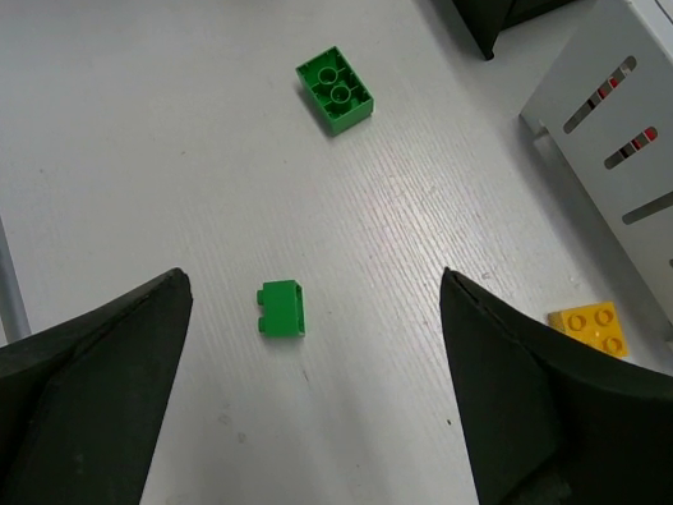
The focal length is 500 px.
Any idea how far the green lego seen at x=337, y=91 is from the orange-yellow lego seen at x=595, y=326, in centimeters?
21.4
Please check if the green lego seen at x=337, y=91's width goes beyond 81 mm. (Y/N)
N
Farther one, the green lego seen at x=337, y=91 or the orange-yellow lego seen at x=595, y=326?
green lego
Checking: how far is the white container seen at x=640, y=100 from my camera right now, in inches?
9.1
